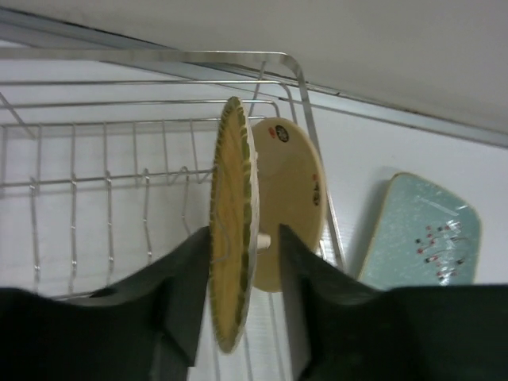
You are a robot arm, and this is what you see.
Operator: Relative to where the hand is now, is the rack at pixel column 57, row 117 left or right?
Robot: Looks like left.
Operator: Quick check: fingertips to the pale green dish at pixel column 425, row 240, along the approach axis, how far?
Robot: The pale green dish at pixel column 425, row 240 is 118 mm ahead.
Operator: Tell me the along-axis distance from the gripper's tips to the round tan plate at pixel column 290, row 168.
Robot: Roughly 101 mm ahead of the tips.
